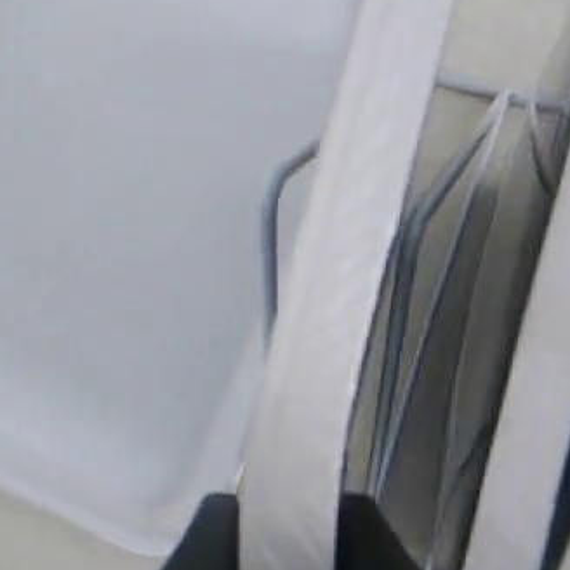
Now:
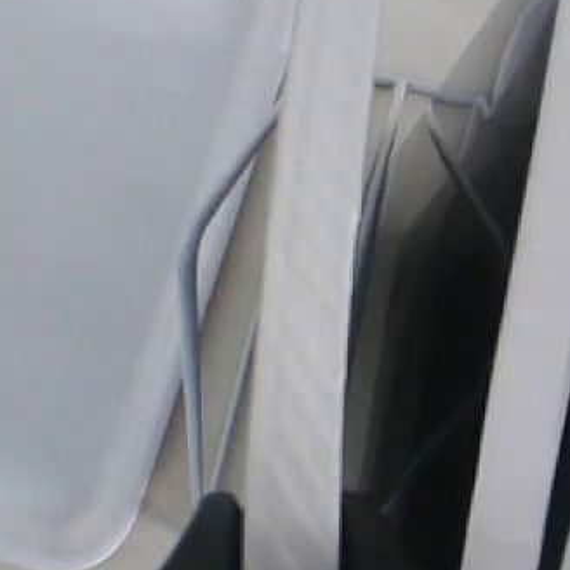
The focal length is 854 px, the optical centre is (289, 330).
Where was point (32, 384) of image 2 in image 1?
[139, 371]
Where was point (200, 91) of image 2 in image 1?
[315, 97]
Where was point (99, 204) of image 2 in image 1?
[213, 202]
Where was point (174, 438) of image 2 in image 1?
hidden
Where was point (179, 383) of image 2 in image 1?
hidden
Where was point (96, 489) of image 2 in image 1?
[192, 476]
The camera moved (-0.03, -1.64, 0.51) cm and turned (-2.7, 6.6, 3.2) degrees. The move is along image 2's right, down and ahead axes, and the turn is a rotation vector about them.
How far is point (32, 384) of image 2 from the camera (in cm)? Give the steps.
In image 1: (139, 371)
Lens distortion: small
Without the rotation = (139, 371) rotated by (2.7, -6.6, -3.2) degrees = (37, 343)
Parallax in y = 343 - 384 = -41 px
Pixels from centre = 343 - 330 = 13 px
Depth = (focal length * move down - pixels from centre * move ahead) / parallax = (854 * (-1.64) - 13 * 0.51) / (-41) = (-1400.56 - 6.63) / (-41) = -1407.19 / (-41) = 34.3 cm
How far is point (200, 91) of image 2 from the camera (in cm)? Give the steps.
In image 1: (315, 97)
Lens distortion: small
Without the rotation = (315, 97) rotated by (2.7, -6.6, -3.2) degrees = (202, 54)
Parallax in y = 54 - 91 = -37 px
Pixels from centre = 54 - 330 = -276 px
Depth = (focal length * move down - pixels from centre * move ahead) / parallax = (854 * (-1.64) - (-276) * 0.51) / (-37) = (-1400.56 - (-140.76)) / (-37) = -1259.8 / (-37) = 34.0 cm
